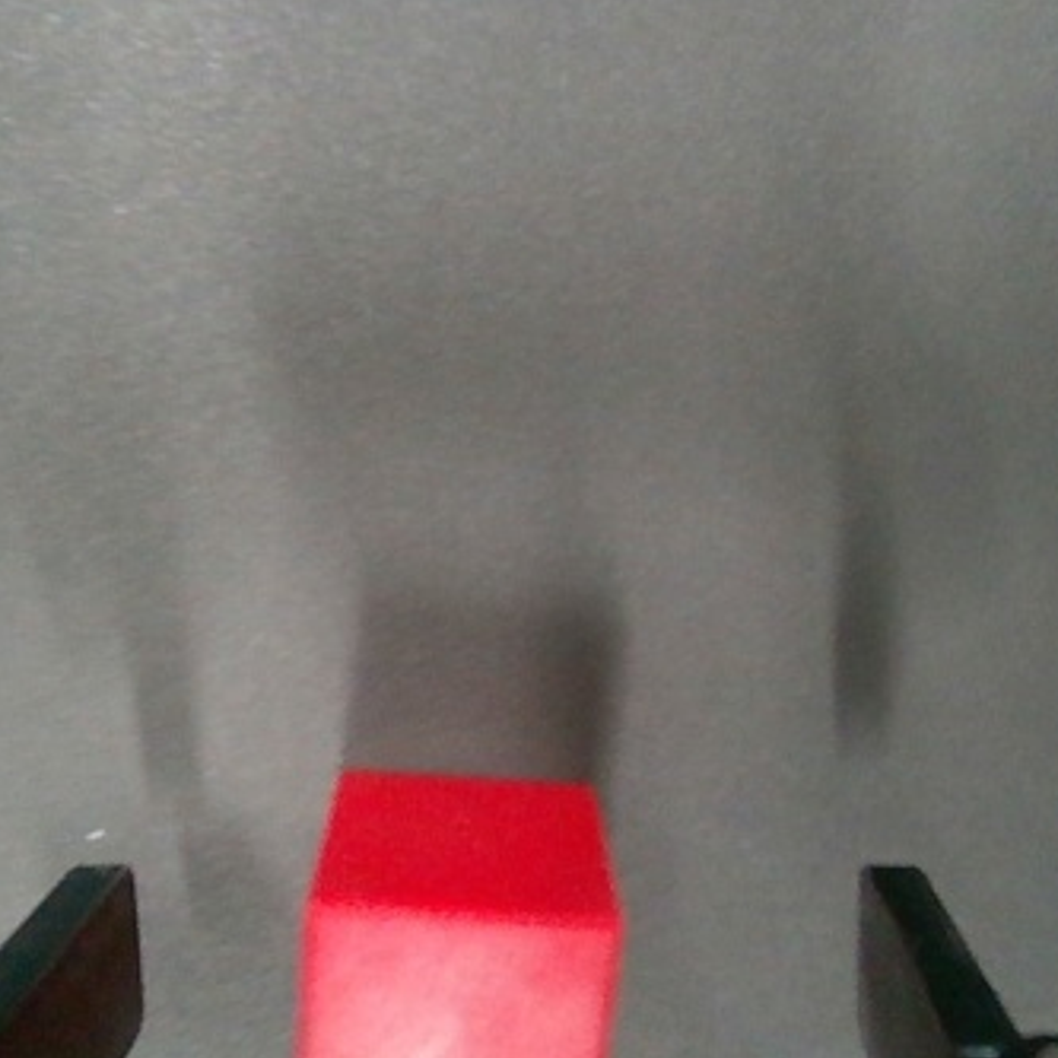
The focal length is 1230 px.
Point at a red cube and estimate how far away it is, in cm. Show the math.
Location: (465, 926)
Endpoints: (304, 973), (614, 992)
Apparent span = sqrt((614 - 304)^2 + (992 - 973)^2) = 311 px
Physical span ≈ 3.4 cm
Depth = focal length * physical span / apparent span = 1230 * 3.4 / 311 = 13.4 cm
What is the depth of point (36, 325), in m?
0.151
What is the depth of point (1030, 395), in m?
0.162
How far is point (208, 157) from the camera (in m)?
0.149
